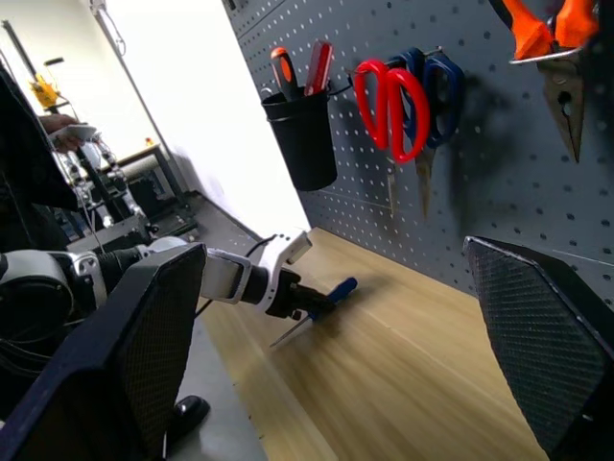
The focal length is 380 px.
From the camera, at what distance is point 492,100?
29.2 centimetres

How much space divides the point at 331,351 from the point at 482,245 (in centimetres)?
40.9

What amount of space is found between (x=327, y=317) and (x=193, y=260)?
18.08 inches

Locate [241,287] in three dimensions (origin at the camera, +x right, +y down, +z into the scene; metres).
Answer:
(-0.076, 0.071, 0.466)

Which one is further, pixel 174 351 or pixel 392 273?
pixel 392 273

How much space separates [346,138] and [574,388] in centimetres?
47.4

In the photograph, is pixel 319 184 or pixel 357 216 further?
pixel 357 216

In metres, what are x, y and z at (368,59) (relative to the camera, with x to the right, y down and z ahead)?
(0.069, -0.179, 0.393)

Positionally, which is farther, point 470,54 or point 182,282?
point 470,54

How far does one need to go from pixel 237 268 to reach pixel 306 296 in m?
0.108

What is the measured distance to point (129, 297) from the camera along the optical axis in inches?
2.72

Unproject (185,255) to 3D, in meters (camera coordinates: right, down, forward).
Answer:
(-0.028, 0.006, 0.090)

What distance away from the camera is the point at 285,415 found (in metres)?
0.417

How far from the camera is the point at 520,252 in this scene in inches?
3.19

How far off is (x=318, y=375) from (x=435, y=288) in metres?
0.188

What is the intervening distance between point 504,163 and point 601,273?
0.111 m

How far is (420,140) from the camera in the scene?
0.322 meters

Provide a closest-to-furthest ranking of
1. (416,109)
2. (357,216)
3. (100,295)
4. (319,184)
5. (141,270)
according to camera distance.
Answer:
(141,270)
(416,109)
(100,295)
(319,184)
(357,216)

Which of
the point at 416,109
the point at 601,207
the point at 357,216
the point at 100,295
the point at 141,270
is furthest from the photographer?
the point at 357,216

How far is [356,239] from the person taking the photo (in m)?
0.665

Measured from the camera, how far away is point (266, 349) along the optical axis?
532 mm

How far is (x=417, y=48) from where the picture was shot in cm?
33.0

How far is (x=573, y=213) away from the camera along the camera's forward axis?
0.283m
